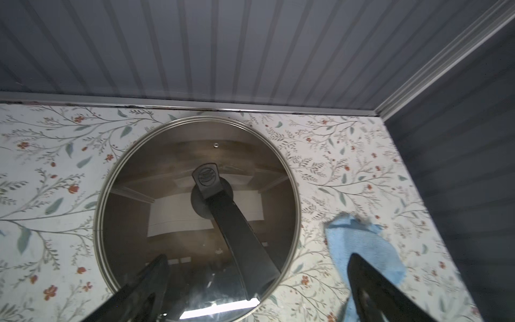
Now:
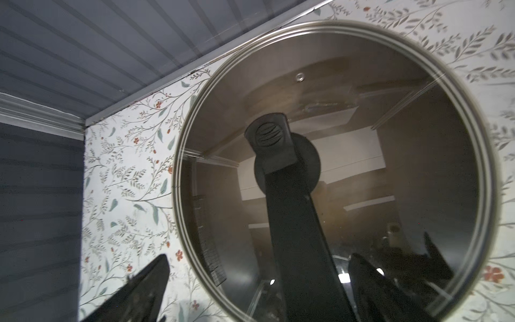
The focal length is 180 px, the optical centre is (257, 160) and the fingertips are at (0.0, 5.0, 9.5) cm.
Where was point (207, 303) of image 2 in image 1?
out of view
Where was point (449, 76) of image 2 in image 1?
[293, 175]
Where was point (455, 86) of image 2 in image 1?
[295, 180]
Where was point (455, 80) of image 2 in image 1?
[296, 177]
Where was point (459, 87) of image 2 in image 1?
[296, 181]
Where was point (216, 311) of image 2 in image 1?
out of view
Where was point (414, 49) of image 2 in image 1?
[282, 157]
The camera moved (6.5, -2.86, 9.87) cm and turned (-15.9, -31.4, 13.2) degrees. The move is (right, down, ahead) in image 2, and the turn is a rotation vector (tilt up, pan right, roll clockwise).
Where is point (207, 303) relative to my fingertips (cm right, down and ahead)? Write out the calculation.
Same point in image 1: out of view, so can't triangulate
Estimated depth ~ 29.1 cm
Right of the camera ~ -8.1 cm
Down from the camera ~ 21.6 cm
Offset = (right, down, depth) - fingertips = (-8.1, 21.6, 29.1) - (0.0, 5.0, 9.5) = (-8.1, 16.6, 19.6) cm
Would the fingertips close on that exact spot? no
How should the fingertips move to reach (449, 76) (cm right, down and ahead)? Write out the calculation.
Same point in image 1: (293, 175)
Lens distortion: small, but non-square pixels can throw off triangulation
Estimated depth ~ 14.8 cm
Right of the camera ~ 15.9 cm
Down from the camera ~ -6.4 cm
Offset = (right, down, depth) - fingertips = (15.9, -6.4, 14.8) - (0.0, 5.0, 9.5) = (15.9, -11.4, 5.3) cm
Would the fingertips close on that exact spot? no
